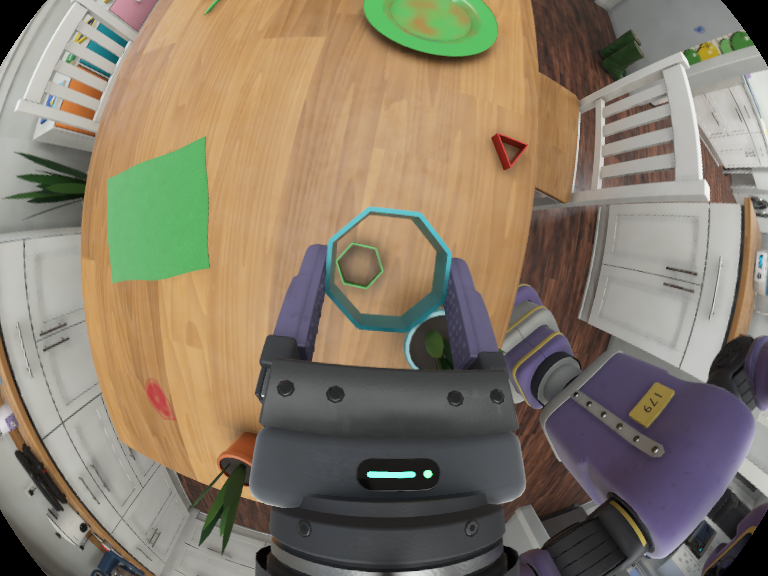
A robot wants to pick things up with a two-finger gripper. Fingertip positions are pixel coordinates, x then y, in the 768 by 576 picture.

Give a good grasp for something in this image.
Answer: [[490, 129], [515, 171]]

